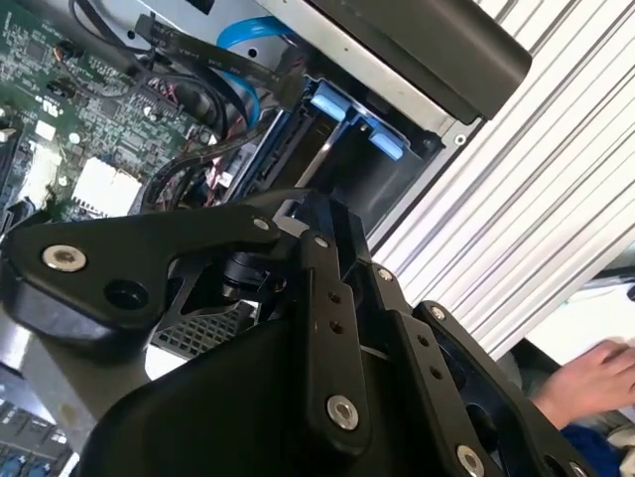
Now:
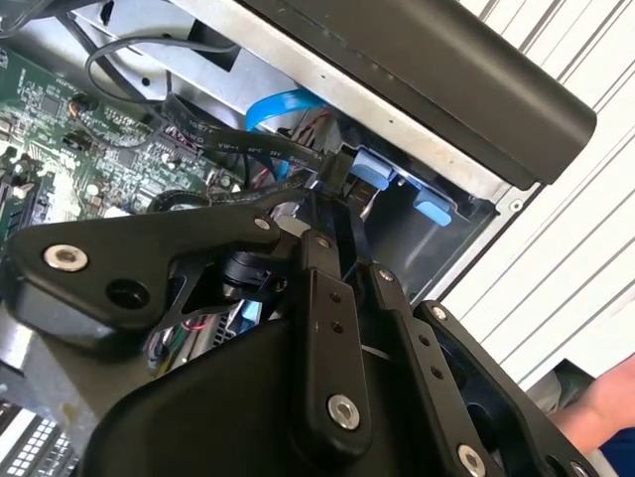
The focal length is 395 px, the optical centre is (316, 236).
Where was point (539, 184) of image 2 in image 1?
[480, 119]
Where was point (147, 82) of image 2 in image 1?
[132, 36]
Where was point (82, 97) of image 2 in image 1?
[67, 44]
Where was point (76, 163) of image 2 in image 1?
[59, 111]
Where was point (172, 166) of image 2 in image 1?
[153, 118]
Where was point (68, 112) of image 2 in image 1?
[53, 59]
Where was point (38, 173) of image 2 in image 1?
[20, 119]
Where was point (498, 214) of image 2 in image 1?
[444, 147]
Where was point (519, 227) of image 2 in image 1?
[485, 201]
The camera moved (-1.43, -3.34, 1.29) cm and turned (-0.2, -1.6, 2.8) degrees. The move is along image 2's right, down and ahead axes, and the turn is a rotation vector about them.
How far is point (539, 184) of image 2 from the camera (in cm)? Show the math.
In image 1: (480, 119)
Lens distortion: small
Without the rotation = (480, 119) rotated by (0.2, 1.6, -2.8) degrees = (487, 108)
Disparity in y = 108 − 184 = -76 px
Pixels from centre = 108 − 236 = -128 px
Depth = (focal length × move down − pixels from centre × move ahead) / disparity = (395 × (-3.34) − (-128) × 1.29) / (-76) = (-1319.3 − (-165.12)) / (-76) = -1154.18 / (-76) = 15.2 cm
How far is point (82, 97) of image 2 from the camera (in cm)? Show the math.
In image 1: (67, 44)
Lens distortion: small
Without the rotation = (67, 44) rotated by (0.2, 1.6, -2.8) degrees = (73, 58)
Disparity in y = 58 − 97 = -39 px
Pixels from centre = 58 − 236 = -178 px
Depth = (focal length × move down − pixels from centre × move ahead) / disparity = (395 × (-3.34) − (-178) × 1.29) / (-39) = (-1319.3 − (-229.62)) / (-39) = -1089.68 / (-39) = 27.9 cm
